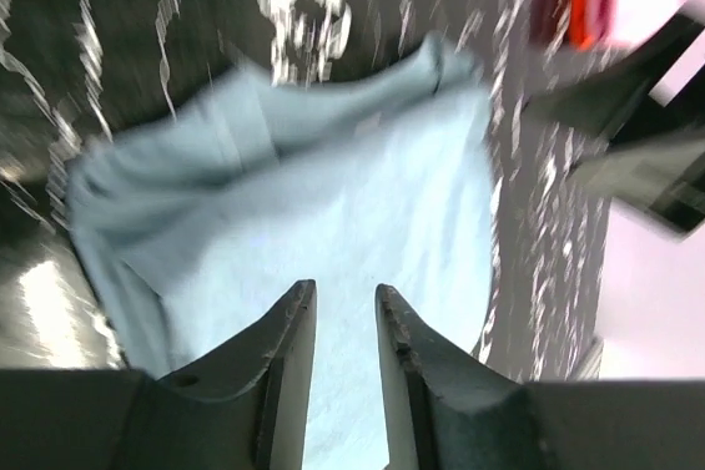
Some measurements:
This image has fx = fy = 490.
distance from camera to the grey-blue cloth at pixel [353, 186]	23.2 centimeters
